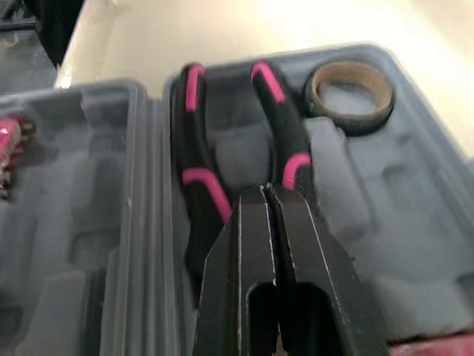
the tape roll at (343, 72) est. width: 4 centimetres
